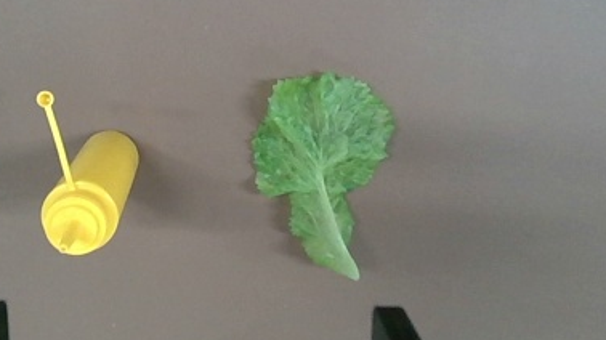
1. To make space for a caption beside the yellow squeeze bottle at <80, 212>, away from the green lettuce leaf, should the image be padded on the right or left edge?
left
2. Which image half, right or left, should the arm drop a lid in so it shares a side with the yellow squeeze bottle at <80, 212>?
left
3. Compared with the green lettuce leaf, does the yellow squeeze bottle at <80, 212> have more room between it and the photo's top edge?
yes
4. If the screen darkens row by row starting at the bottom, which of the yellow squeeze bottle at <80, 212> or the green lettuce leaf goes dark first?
the yellow squeeze bottle
